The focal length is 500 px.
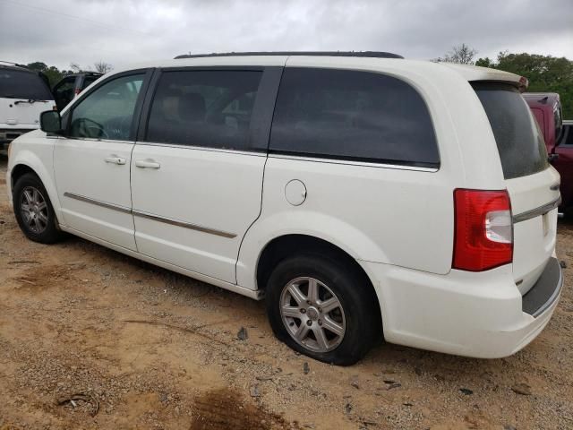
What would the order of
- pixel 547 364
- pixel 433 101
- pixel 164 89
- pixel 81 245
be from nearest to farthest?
pixel 433 101 → pixel 547 364 → pixel 164 89 → pixel 81 245

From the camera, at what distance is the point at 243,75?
321 centimetres

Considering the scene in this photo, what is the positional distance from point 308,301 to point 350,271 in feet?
1.17

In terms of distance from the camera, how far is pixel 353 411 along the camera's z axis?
8.43 ft

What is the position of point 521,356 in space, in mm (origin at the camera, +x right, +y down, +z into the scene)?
(1503, 907, 3166)

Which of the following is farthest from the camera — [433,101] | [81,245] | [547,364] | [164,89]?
[81,245]

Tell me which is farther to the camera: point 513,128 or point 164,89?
point 164,89

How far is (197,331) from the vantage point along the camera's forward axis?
11.0 feet

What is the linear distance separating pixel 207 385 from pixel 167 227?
1.23 meters

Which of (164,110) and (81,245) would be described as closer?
(164,110)

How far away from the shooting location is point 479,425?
2.51 metres

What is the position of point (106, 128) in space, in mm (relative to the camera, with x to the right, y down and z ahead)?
(-1466, -702, 4023)

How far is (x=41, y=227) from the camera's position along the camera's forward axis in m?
4.88

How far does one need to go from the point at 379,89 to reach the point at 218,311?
6.56ft

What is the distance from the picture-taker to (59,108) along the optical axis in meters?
13.1

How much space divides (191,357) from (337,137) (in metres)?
1.58

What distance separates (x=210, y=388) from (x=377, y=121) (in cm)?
170

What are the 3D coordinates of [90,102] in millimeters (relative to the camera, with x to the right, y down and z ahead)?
(-1664, -956, 4211)

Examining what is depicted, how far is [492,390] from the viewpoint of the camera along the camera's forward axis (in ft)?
9.21

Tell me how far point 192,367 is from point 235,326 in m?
0.60

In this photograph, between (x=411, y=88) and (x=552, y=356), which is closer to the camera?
(x=411, y=88)

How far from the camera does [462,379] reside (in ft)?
9.53

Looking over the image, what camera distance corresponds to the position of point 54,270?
4.32m
